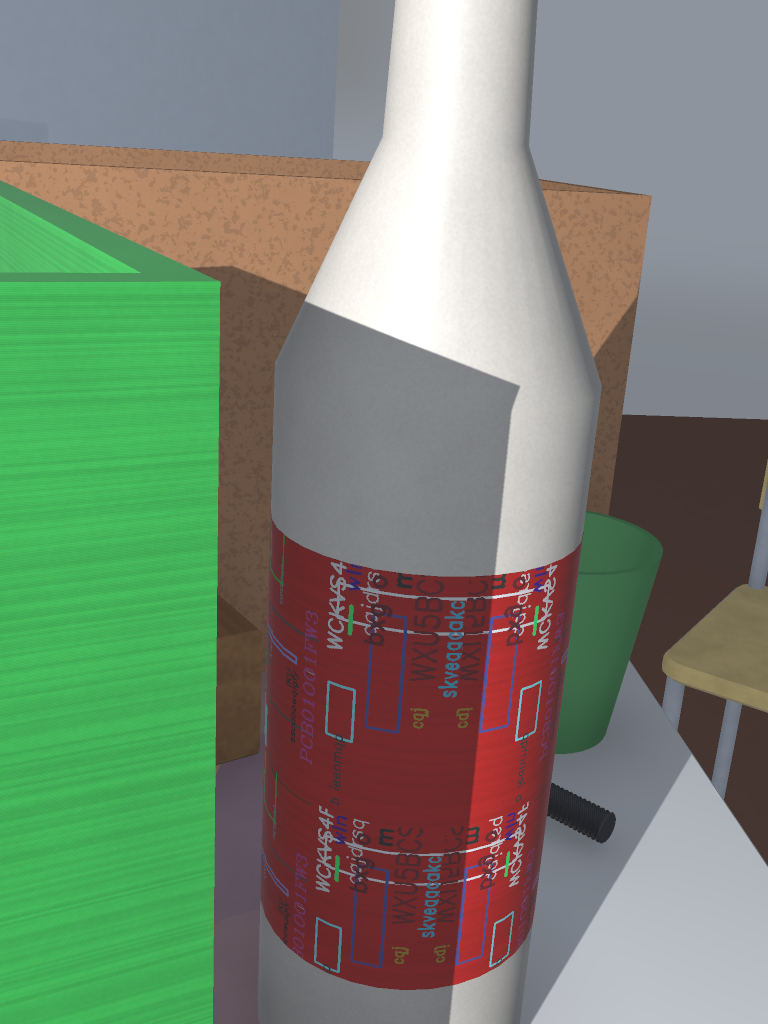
viewer distance to point (685, 558) (inches): 131.3
point (717, 702) range from camera (inches): 97.3
Euclidean distance point (306, 270) to point (743, 942) (inches): 11.6
point (743, 942) depth (from camera) (inches): 13.7
point (123, 57) depth (inches): 173.3
